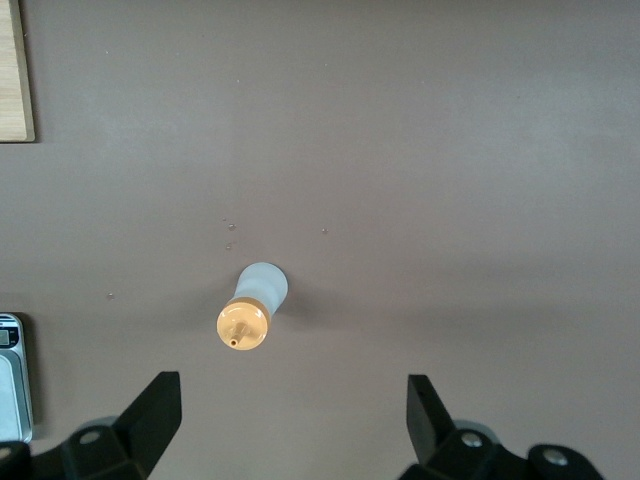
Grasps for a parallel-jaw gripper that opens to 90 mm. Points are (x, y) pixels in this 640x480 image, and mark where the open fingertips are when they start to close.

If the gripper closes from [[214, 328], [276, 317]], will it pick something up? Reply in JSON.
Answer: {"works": true}

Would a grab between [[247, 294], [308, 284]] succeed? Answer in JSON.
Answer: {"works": false, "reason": "finger_hits_object"}

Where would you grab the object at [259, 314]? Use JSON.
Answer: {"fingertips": [[214, 303], [276, 334]]}

